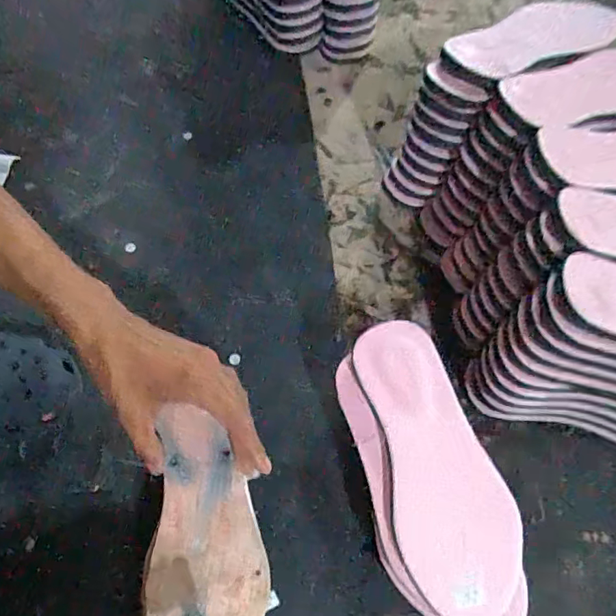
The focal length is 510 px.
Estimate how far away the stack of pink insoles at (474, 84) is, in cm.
58.7
